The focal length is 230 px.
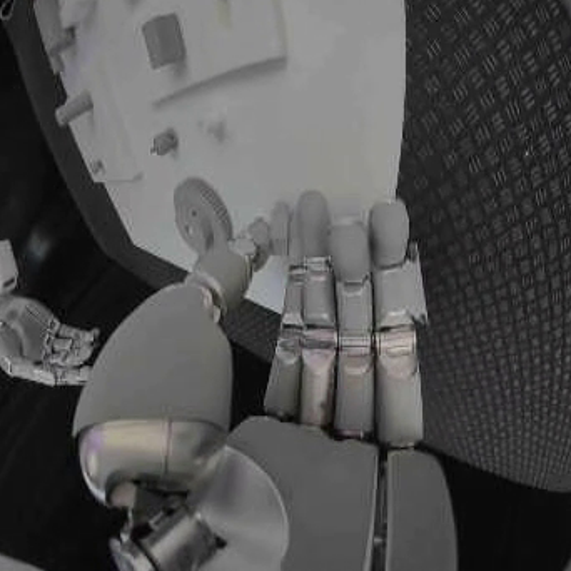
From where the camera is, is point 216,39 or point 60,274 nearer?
point 216,39

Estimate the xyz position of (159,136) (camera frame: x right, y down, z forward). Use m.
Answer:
(-0.090, -0.089, 0.136)

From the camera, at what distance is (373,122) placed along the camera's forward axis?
0.088 m

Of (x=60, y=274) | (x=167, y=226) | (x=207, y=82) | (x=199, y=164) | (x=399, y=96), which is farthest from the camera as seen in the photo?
(x=60, y=274)

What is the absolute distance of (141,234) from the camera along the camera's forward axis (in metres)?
0.294

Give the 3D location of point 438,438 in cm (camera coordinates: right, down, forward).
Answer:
(17.2, 13.1, 19.9)

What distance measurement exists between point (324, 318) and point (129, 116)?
0.209m

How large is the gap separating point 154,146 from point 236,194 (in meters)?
0.069

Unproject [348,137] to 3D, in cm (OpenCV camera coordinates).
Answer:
(3.0, -5.5, 9.7)

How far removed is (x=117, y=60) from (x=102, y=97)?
0.118 feet

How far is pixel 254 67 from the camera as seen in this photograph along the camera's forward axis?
9.4cm

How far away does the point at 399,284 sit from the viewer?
0.288ft

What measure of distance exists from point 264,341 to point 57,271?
1.217m

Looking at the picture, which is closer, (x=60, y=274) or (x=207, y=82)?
(x=207, y=82)

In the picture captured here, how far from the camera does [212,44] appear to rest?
0.087 metres

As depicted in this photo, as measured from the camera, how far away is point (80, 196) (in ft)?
1.309

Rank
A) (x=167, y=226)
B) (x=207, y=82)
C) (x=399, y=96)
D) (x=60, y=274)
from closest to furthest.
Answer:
(x=399, y=96) < (x=207, y=82) < (x=167, y=226) < (x=60, y=274)

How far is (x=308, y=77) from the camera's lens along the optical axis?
88 mm

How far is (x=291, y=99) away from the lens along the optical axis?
0.098 metres

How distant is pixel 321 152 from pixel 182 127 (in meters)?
0.101

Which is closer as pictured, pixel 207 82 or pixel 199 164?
pixel 207 82

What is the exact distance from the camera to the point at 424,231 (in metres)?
0.108

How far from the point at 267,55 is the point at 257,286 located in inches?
5.97
